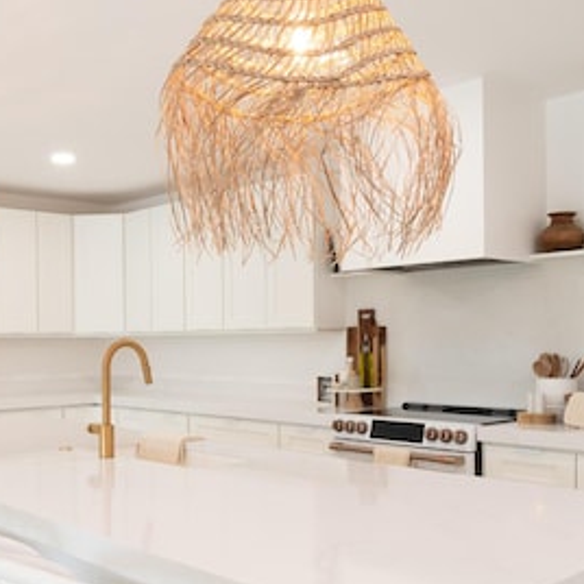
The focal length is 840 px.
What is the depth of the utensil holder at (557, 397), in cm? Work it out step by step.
Opposite edges: (534, 388), (577, 388)
True span ≈ 18.7 cm
Span in pixels = 577 − 534 = 43 px
Depth = focal length × true span ÷ span in pixels = 840 × 18.7 ÷ 43 = 365.3 cm
